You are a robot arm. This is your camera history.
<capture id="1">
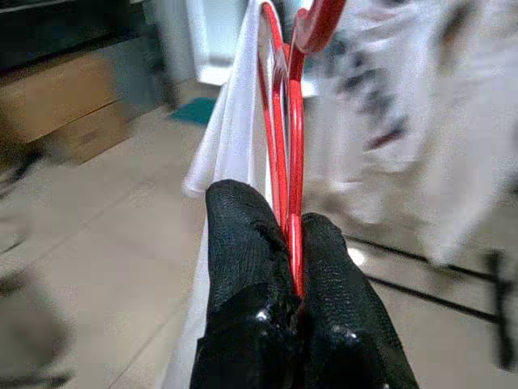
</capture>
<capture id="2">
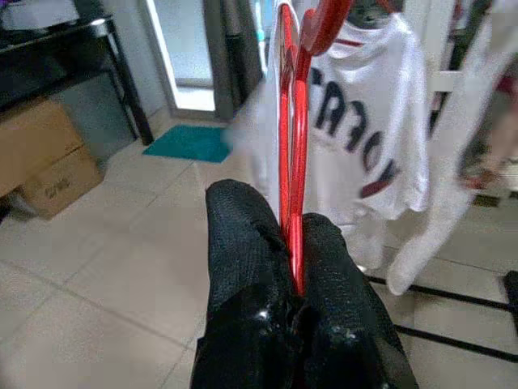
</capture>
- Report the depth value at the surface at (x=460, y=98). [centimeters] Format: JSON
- {"result_cm": 55.9}
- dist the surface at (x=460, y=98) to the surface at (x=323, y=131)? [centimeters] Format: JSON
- {"result_cm": 24.4}
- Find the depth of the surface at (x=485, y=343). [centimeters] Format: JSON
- {"result_cm": 84.2}
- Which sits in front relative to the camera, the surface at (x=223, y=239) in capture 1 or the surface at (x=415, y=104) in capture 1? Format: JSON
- {"result": "surface at (x=223, y=239) in capture 1"}
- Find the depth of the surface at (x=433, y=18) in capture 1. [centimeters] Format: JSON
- {"result_cm": 54.0}
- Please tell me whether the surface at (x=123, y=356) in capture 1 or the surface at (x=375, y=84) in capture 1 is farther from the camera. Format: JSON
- {"result": "surface at (x=123, y=356) in capture 1"}
